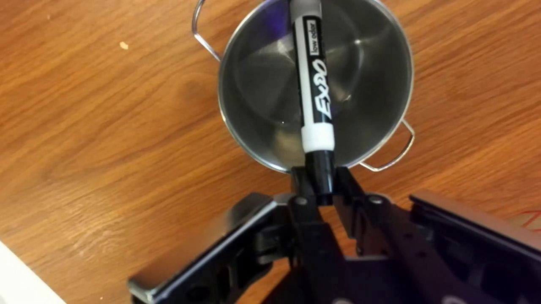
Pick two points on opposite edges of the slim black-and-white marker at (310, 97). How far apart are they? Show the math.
Real size ≈ 1.4 cm
Endpoints: (300, 99), (329, 96)
Size in the image = √((329 - 300)² + (99 - 96)²) = 29 px
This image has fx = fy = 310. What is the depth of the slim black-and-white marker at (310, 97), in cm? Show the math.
Depth = focal length · real size / size in the image = 310 · 1.4 / 29 = 15.0 cm
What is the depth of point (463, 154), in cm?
23.3
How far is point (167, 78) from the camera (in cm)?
20.7
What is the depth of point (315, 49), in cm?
15.3
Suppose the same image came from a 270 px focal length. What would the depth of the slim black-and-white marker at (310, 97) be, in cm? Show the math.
Depth = focal length · real size / size in the image = 270 · 1.4 / 29 = 13.0 cm
